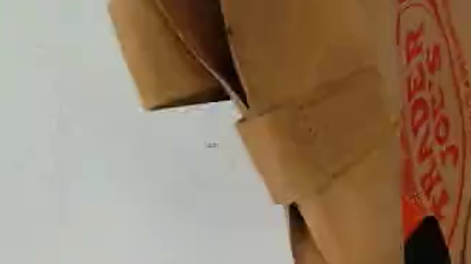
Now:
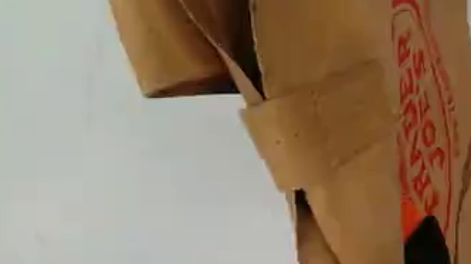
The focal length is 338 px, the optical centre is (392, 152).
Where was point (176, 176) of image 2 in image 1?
[163, 253]
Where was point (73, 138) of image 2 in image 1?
[55, 224]
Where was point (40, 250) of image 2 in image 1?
out of view
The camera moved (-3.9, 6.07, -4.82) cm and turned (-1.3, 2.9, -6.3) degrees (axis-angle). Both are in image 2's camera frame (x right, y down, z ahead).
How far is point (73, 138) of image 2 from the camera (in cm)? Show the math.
Match in image 1: (55, 224)
Lens distortion: too large to triangulate
Depth by eye ≈ 51.5 cm
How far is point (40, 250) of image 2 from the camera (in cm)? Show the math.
Match in image 1: out of view, so can't triangulate
Depth by eye ≈ 58.9 cm
